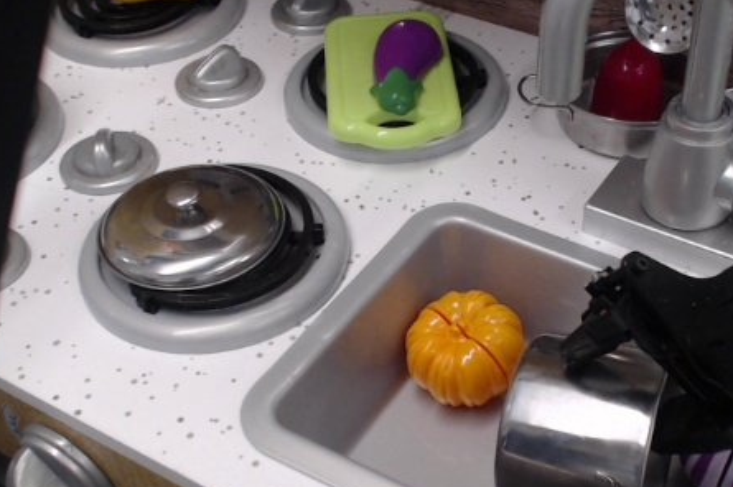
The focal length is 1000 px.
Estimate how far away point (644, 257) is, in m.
0.38
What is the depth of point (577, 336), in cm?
40.9
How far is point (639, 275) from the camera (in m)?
0.38
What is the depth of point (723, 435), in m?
0.40
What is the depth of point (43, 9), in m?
0.11
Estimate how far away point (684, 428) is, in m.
0.42
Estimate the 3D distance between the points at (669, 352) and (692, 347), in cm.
2.1
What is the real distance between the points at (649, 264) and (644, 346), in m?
0.04
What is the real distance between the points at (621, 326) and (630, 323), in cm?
0.3
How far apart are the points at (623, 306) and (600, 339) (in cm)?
1.9
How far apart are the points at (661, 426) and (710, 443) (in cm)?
3.2
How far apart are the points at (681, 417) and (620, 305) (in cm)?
6.9
